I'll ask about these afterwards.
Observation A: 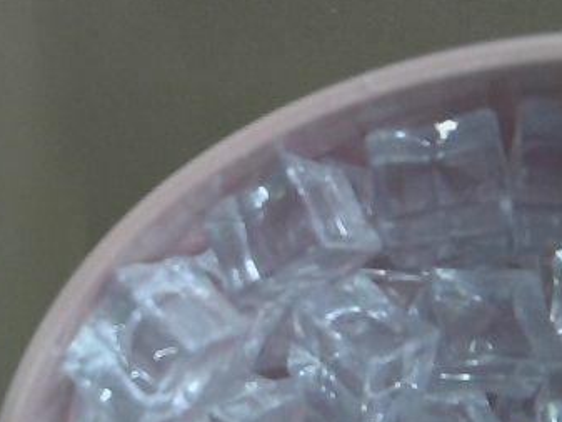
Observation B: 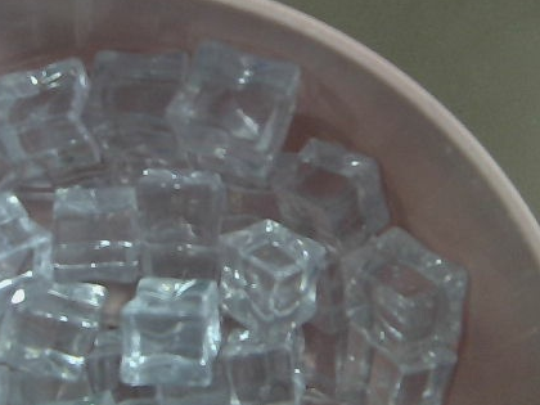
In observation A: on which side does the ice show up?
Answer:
Right
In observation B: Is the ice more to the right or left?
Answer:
Left
